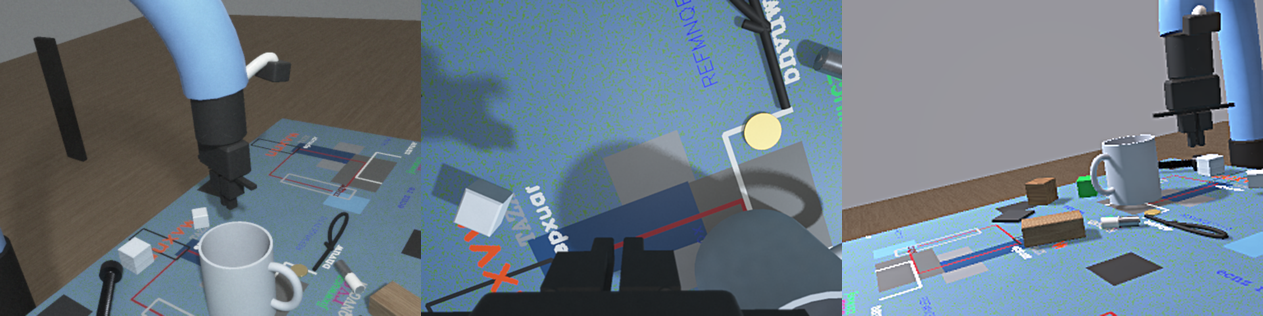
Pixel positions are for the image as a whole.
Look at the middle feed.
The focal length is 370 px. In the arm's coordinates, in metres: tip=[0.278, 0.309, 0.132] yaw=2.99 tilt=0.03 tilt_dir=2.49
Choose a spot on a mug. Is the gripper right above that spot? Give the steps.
Mug: pixel (771, 264)
Going straight down, the gripper lands at: (622, 195)
Gap right in the picture ≈ 0.074 m
Gap up in the picture ≈ -0.015 m
Picture right, in the arm's axes = (cos(yaw), sin(yaw)) = (cos(2.99), sin(2.99)) = (-0.989, 0.151)
Picture up, in the arm's axes = (-sin(yaw), cos(yaw)) = (-0.151, -0.989)
Move = gap right × picture right + gap up × picture up = 0.074 × (-0.989, 0.151) + (-0.015) × (-0.151, -0.989) = (-0.071, 0.026) m
New position = tip + move = (0.278, 0.309) + (-0.071, 0.026) = (0.207, 0.335) m
Length of the move = √((-0.071)² + 0.026²) = 0.076 m
Lined up (within 0.02 m)? 0.076 ≥ 0.02, so no
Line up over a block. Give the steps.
Block: pixel (483, 207)
Going straight down, the gripper lands at: (622, 195)
Gap right in the picture ≈ -0.081 m
Gap up in the picture ≈ 0.003 m
Picture right, in the arm's axes = (cos(yaw), sin(yaw)) = (cos(2.99), sin(2.99)) = (-0.989, 0.151)
Picture up, in the arm's axes = (-sin(yaw), cos(yaw)) = (-0.151, -0.989)
Move = gap right × picture right + gap up × picture up = -0.081 × (-0.989, 0.151) + 0.003 × (-0.151, -0.989) = (0.080, -0.015) m
New position = tip + move = (0.278, 0.309) + (0.080, -0.015) = (0.358, 0.294) m
Length of the move = √(0.080² + (-0.015)²) = 0.081 m
Lined up already (within 0.02 m)? 0.081 ≥ 0.02, so no
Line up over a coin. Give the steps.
Coin: pixel (762, 131)
Going straight down, the gripper lands at: (622, 195)
Gap right in the picture ≈ 0.090 m
Gap up in the picture ≈ 0.040 m
Picture right, in the arm's axes = (cos(yaw), sin(yaw)) = (cos(2.99), sin(2.99)) = (-0.989, 0.151)
Picture up, in the arm's axes = (-sin(yaw), cos(yaw)) = (-0.151, -0.989)
Move = gap right × picture right + gap up × picture up = 0.090 × (-0.989, 0.151) + 0.040 × (-0.151, -0.989) = (-0.095, -0.026) m
New position = tip + move = (0.278, 0.309) + (-0.095, -0.026) = (0.183, 0.283) m
Length of the move = √((-0.095)² + (-0.026)²) = 0.098 m
Lined up already (within 0.02 m)? 0.098 ≥ 0.02, so no
